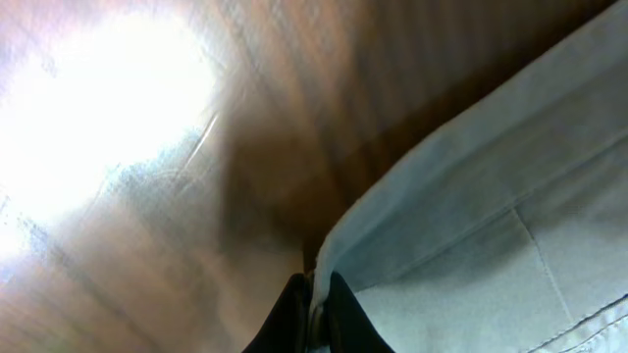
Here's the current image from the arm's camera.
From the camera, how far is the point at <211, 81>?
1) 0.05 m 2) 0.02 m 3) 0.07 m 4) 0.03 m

3) 0.07 m

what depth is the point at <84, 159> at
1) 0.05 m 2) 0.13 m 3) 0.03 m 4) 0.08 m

4) 0.08 m

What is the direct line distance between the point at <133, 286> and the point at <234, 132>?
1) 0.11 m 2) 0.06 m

2) 0.06 m

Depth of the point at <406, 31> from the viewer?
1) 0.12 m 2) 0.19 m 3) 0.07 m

3) 0.07 m

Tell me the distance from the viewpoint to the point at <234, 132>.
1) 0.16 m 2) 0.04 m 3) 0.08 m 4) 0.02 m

3) 0.08 m

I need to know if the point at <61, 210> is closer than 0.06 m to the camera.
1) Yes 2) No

2) No

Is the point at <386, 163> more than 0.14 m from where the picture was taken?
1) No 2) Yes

1) No

